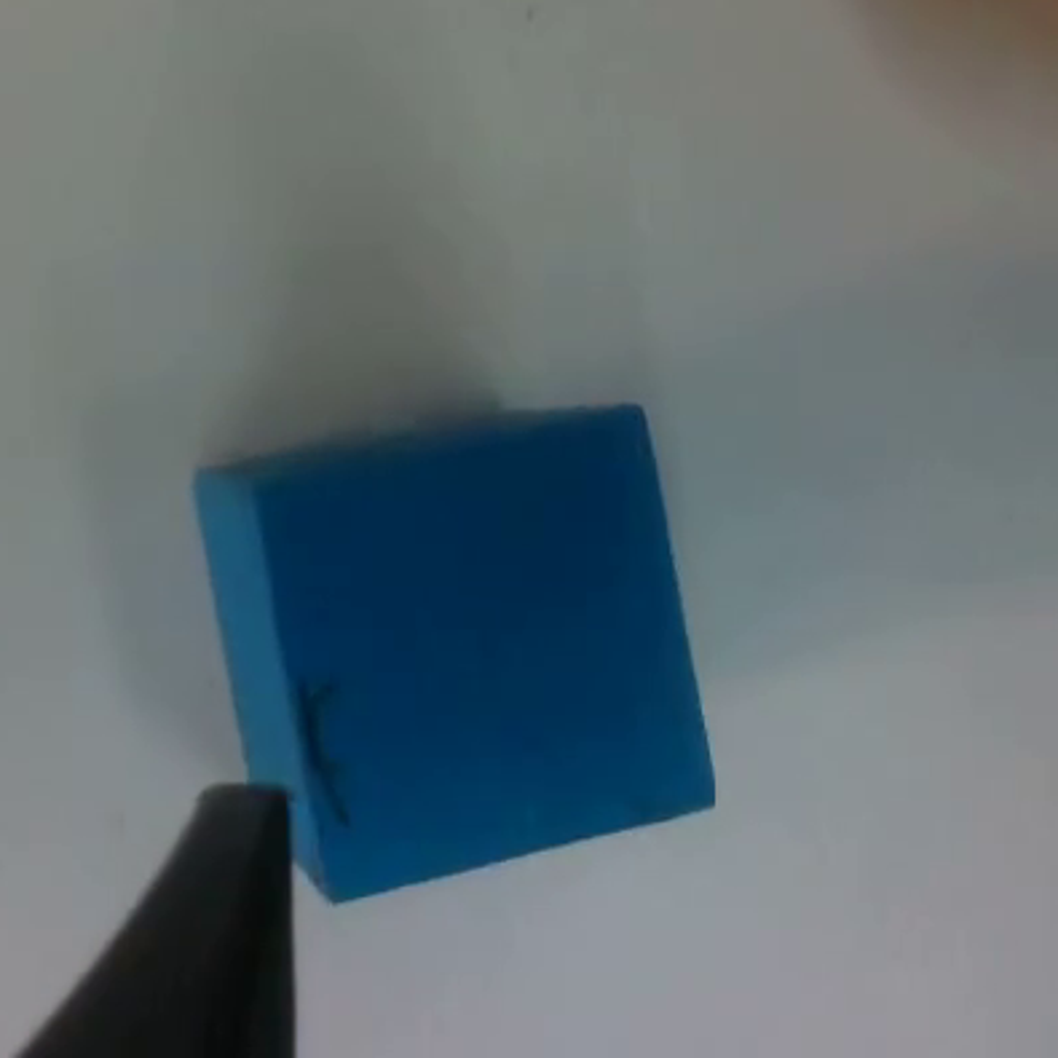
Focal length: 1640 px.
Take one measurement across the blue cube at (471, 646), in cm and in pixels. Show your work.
True size ≈ 6.0 cm
Endpoints: (235, 691), (682, 606)
Apparent size = √((682 − 235)² + (691 − 606)²) = 455 px
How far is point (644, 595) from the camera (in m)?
0.19
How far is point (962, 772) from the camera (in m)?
0.26
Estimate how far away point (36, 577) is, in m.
0.23
